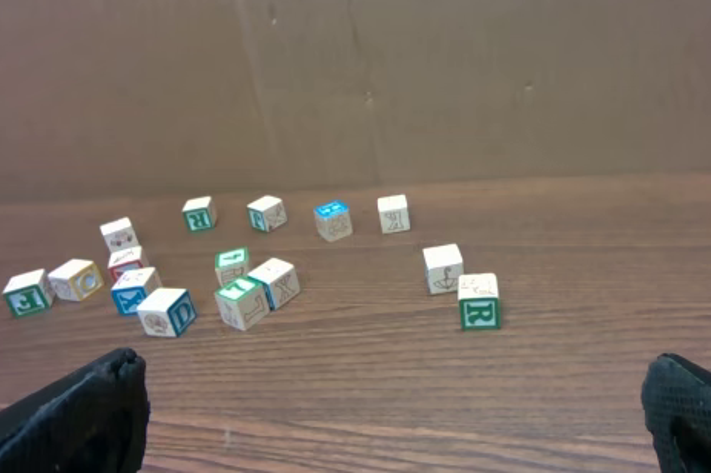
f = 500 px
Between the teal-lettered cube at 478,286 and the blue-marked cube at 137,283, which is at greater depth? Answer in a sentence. Between the teal-lettered cube at 478,286 and the blue-marked cube at 137,283, the one lying at greater depth is the blue-marked cube.
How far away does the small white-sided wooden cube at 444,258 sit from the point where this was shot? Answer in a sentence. The z-distance from the camera to the small white-sided wooden cube at 444,258 is 41.9 centimetres.
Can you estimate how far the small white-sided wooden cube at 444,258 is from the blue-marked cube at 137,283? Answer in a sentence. The small white-sided wooden cube at 444,258 lies at a distance from the blue-marked cube at 137,283 of about 28.0 centimetres.
